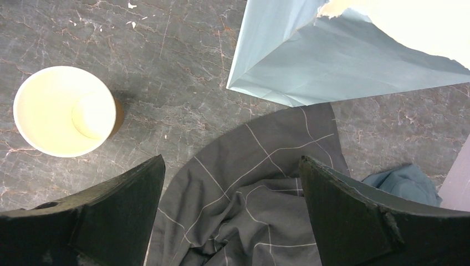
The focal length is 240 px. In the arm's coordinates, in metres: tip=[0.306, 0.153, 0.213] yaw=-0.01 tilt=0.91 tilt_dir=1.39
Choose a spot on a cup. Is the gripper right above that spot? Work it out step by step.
Cup: at (64, 105)
Spot straight below the gripper: (203, 145)
Offset right in the image ≈ -0.168 m
Offset up in the image ≈ 0.050 m
Image right, in the arm's axes = (cos(yaw), sin(yaw)) = (cos(-0.01), sin(-0.01)) = (1.000, -0.010)
Image up, in the arm's axes = (-sin(yaw), cos(yaw)) = (0.010, 1.000)
Move = offset right × image right + offset up × image up = -0.168 × (1.000, -0.010) + 0.050 × (0.010, 1.000) = (-0.168, 0.052) m
Target = tip + move = (0.306, 0.153) + (-0.168, 0.052) = (0.138, 0.205) m
Distance to move = √((-0.168)² + 0.052²) = 0.176 m
Lined up (within 0.02 m)? 0.176 ≥ 0.02, so no
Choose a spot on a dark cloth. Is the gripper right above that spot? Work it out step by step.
Dark cloth: at (232, 221)
Spot straight below the gripper: (203, 145)
Offset right in the image ≈ 0.035 m
Offset up in the image ≈ -0.099 m
Image right, in the arm's axes = (cos(yaw), sin(yaw)) = (cos(-0.01), sin(-0.01)) = (1.000, -0.010)
Image up, in the arm's axes = (-sin(yaw), cos(yaw)) = (0.010, 1.000)
Move = offset right × image right + offset up × image up = 0.035 × (1.000, -0.010) + (-0.099) × (0.010, 1.000) = (0.034, -0.099) m
Target = tip + move = (0.306, 0.153) + (0.034, -0.099) = (0.340, 0.054) m
Distance to move = √(0.034² + (-0.099)²) = 0.105 m
Lined up (within 0.02 m)? 0.105 ≥ 0.02, so no
